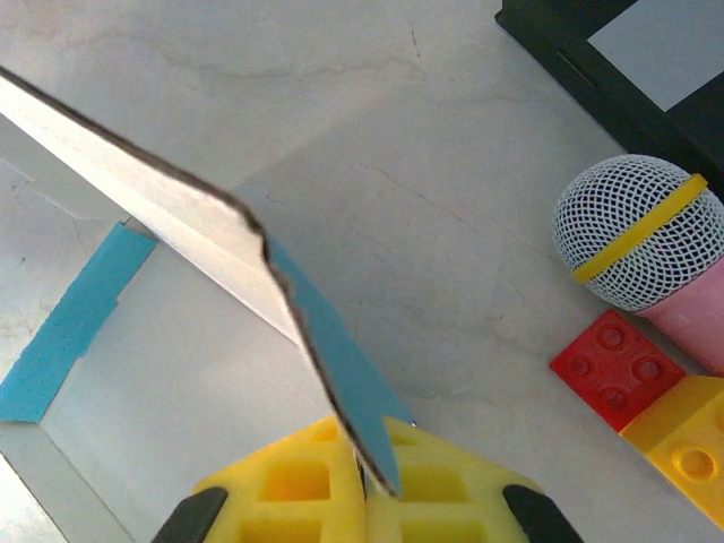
Give me the range from the camera to the surface at (143,105). Around 29.9 cm.
Is the yellow brick located at (684,447) more in the foreground than the red brick located at (614,368)? Yes.
How far does the camera sit from the surface at (500,129)? Around 21.0 cm.
How far away does the toy microphone located at (645,243) sit from the point where this was shot? Around 13.8 cm.
Next, the distance between the yellow brick located at (684,447) and the surface at (74,448). Around 30.8 cm.
Find out if the surface at (118,299) is farther than 60 cm from the camera No.
depth of the surface at (74,448) Around 27.0 cm.
